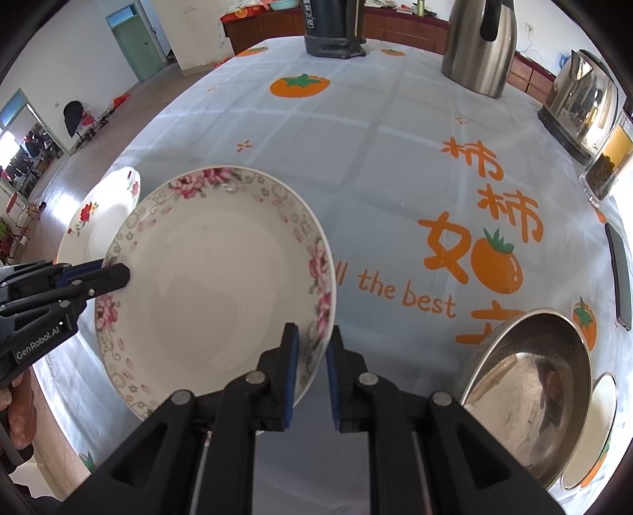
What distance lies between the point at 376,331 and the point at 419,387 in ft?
0.162

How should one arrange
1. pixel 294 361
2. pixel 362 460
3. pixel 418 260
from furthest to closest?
pixel 418 260 → pixel 362 460 → pixel 294 361

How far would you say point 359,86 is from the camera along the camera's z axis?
268mm

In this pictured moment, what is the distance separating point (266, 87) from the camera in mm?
294

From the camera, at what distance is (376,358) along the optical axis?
0.144 meters

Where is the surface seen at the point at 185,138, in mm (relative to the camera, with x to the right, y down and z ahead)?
(-172, -182, 266)

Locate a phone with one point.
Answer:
(618, 273)

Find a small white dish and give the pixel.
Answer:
(593,431)

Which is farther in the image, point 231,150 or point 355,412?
point 231,150

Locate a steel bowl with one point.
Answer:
[526, 392]

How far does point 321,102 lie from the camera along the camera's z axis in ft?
0.842

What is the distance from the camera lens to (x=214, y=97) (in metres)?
0.309

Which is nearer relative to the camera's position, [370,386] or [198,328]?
[370,386]

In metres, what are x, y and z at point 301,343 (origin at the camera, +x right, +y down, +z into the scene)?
(-0.004, 0.038, 0.125)

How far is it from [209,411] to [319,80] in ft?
1.330

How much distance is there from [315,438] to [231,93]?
456 millimetres

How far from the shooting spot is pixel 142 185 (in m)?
0.244

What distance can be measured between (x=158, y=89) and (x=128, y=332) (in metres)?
4.541

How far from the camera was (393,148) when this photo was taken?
0.210m

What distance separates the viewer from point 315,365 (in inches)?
4.15
